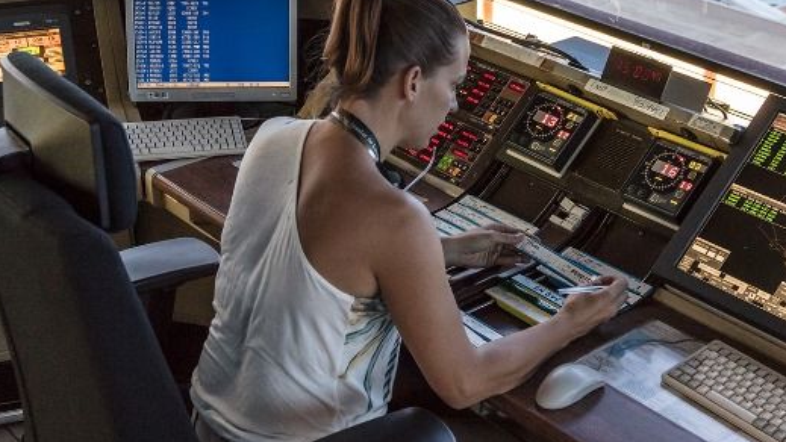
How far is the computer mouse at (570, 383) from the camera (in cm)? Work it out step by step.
Endpoints: (538, 407), (595, 368)
Actual size ≈ 11.0 cm
Size in pixels = √((595 - 538)² + (407 - 368)²) = 69 px
Focal length ≈ 1170 px
Depth = focal length × actual size / size in pixels = 1170 × 11.0 / 69 = 186.5 cm
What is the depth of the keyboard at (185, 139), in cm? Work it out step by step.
Endpoints: (129, 143), (247, 134)
Actual size ≈ 28.7 cm
Size in pixels = √((247 - 129)² + (143 - 134)²) = 118 px
Depth = focal length × actual size / size in pixels = 1170 × 28.7 / 118 = 284.6 cm
